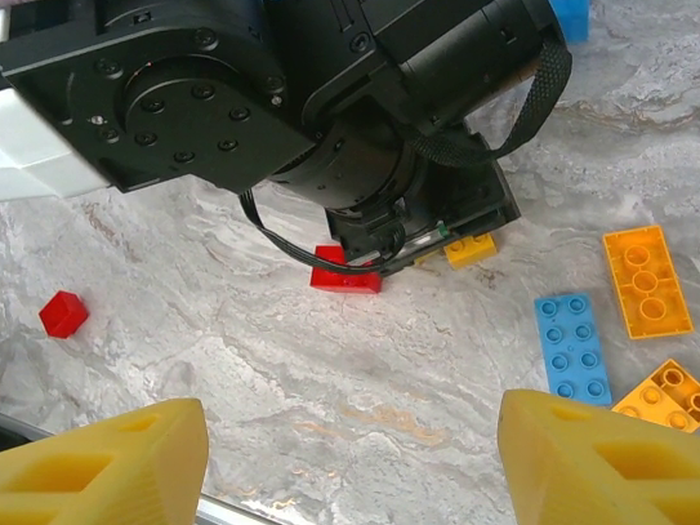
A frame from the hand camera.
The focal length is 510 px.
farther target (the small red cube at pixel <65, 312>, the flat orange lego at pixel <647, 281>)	small red cube
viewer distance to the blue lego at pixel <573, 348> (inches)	11.5
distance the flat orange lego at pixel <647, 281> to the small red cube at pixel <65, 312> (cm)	47.1
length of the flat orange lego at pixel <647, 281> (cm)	6.3
